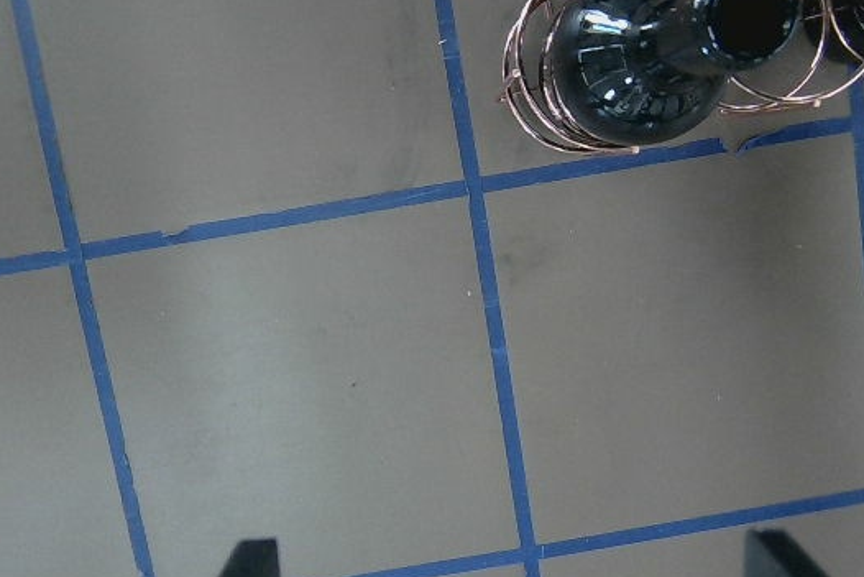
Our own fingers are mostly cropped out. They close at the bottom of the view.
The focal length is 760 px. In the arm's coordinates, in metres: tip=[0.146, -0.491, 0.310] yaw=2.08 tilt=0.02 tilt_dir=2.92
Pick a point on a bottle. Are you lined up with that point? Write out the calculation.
Bottle: at (646, 46)
Where the gripper would land: (463, 325)
Gap right in the picture ≈ 0.060 m
Gap up in the picture ≈ 0.127 m
Picture right, in the arm's axes = (cos(yaw), sin(yaw)) = (cos(2.08), sin(2.08)) = (-0.487, 0.873)
Picture up, in the arm's axes = (-sin(yaw), cos(yaw)) = (-0.873, -0.487)
Move = gap right · picture right + gap up · picture up = 0.060 · (-0.487, 0.873) + 0.127 · (-0.873, -0.487) = (-0.140, -0.009) m
Goal = tip + move = (0.146, -0.491) + (-0.140, -0.009) = (0.006, -0.500) m
Length of the move = √((-0.140)² + (-0.009)²) = 0.140 m
Lined up (within 0.02 m)? 0.140 ≥ 0.02, so no
